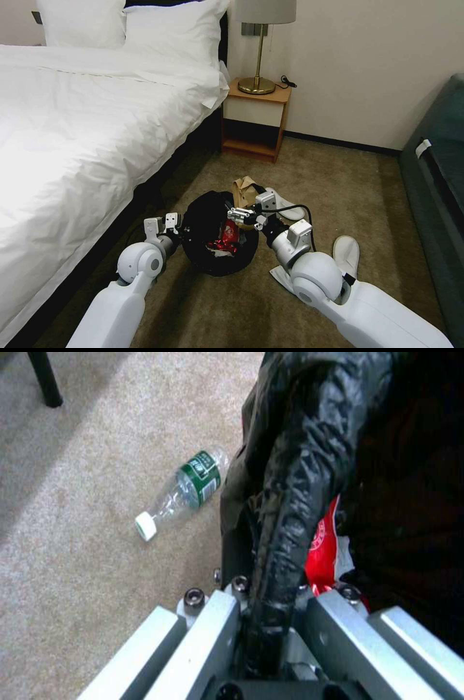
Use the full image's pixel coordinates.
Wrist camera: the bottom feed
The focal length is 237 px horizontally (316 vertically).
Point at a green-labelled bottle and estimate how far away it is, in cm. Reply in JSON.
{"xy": [186, 489], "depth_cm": 38.6}
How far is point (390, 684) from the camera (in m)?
0.060
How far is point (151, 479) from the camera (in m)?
0.429
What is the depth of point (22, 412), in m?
0.395
